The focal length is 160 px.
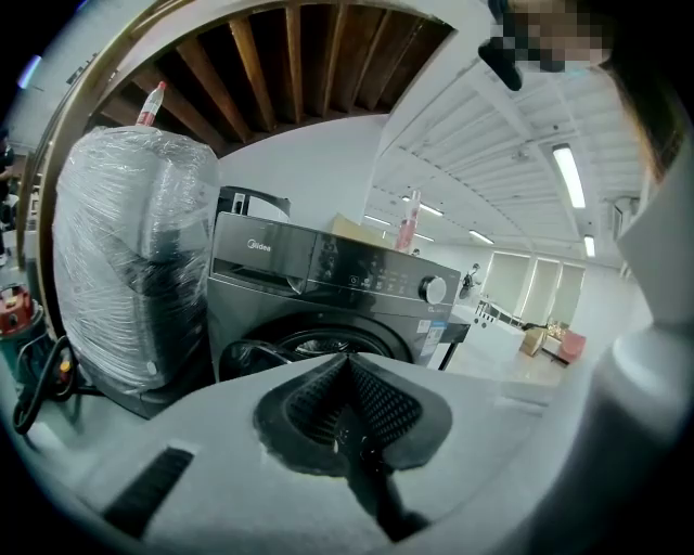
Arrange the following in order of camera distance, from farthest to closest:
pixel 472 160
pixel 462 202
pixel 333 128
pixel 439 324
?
pixel 462 202, pixel 472 160, pixel 333 128, pixel 439 324

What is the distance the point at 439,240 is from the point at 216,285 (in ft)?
21.73

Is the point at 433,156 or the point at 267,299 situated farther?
the point at 433,156

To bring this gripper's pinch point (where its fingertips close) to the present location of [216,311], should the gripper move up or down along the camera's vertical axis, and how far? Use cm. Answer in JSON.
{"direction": "down", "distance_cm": 2.8}

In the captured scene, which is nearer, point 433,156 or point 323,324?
point 323,324

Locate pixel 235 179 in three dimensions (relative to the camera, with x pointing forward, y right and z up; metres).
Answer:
(1.297, -1.104, 0.929)

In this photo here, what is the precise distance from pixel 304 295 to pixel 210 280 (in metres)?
0.20

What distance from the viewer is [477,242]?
15.973 ft

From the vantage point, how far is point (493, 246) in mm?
4577

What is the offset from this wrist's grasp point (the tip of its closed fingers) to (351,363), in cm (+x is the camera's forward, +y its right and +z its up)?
(-1.3, -0.5, -0.5)

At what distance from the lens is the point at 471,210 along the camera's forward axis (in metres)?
3.38

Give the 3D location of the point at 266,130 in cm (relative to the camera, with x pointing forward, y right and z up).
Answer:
(119.3, -79.7, 139.6)

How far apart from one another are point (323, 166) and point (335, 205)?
43.1 cm

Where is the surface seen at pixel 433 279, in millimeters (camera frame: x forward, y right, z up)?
(350, 196, -13)

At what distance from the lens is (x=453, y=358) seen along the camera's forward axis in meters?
2.14

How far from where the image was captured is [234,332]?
29.7 centimetres

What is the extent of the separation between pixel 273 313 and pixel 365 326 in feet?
0.64

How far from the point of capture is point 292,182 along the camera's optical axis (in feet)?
4.81

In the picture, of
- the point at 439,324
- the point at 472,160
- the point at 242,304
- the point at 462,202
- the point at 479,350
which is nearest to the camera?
the point at 242,304

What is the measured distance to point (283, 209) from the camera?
45.93 inches

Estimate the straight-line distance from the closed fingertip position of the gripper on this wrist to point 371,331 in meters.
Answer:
0.26

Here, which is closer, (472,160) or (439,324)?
(439,324)

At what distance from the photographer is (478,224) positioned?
3944 millimetres

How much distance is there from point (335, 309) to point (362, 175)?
178.6cm

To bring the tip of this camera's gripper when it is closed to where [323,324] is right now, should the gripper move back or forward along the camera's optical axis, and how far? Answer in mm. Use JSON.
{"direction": "forward", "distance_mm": 216}

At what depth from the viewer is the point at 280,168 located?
139.3cm

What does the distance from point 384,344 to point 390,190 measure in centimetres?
436.3
